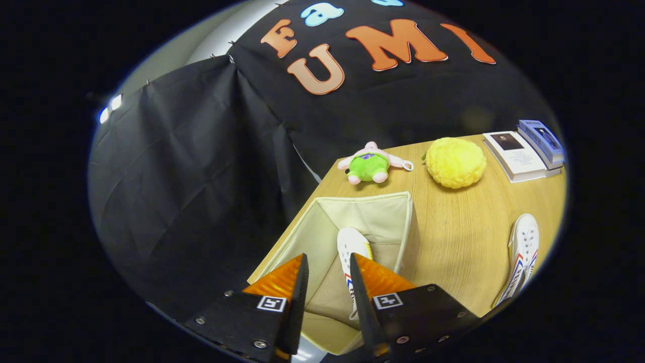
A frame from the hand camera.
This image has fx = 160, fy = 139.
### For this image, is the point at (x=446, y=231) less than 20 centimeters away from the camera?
nope

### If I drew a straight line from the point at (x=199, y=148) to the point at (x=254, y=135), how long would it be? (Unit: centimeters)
It comes to 35.4 centimeters.

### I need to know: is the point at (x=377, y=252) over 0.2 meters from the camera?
yep

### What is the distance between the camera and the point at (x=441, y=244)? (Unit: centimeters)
Estimated at 26.2 centimeters.

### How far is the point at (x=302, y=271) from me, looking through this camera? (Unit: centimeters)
11.3 centimeters, roughly.

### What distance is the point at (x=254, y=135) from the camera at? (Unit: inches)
35.1 inches or so.

